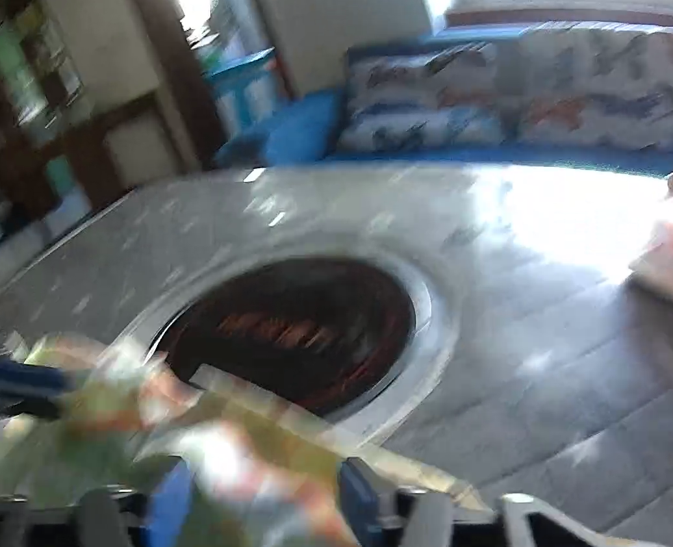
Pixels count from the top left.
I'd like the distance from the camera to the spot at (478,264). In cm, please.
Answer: 40.1 centimeters
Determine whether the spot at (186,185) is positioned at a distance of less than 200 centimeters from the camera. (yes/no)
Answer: yes
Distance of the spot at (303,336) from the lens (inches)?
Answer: 14.9 inches
